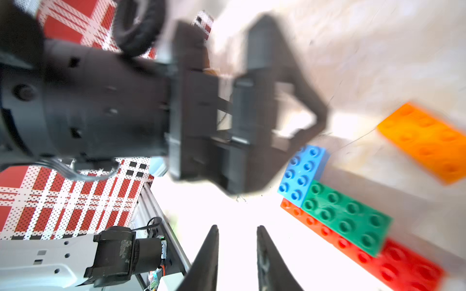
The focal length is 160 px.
What movement along the gripper's own three axes takes its tips to the red base brick @ (393, 262) in cm? Leave out the unit. Use signs: + is right and up and forward. (+12.9, -5.3, +1.7)
